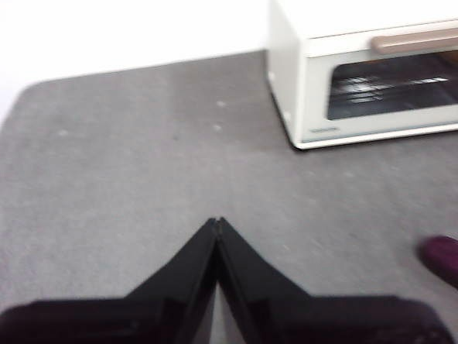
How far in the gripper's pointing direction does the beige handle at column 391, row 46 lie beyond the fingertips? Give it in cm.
Close to 30.5 cm.
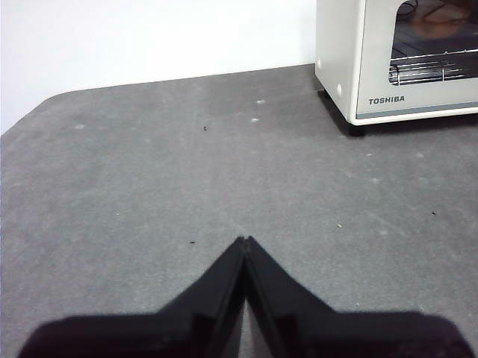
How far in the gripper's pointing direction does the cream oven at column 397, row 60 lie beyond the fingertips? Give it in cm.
Close to 28.2 cm.
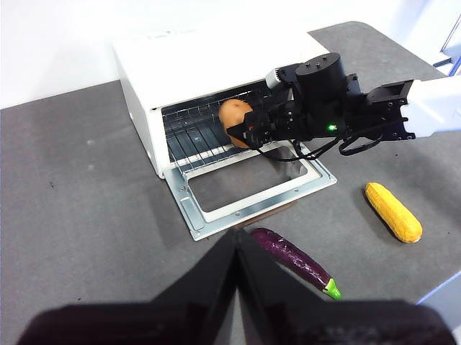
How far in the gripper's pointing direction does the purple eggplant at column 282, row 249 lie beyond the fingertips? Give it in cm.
Close to 34.6 cm.
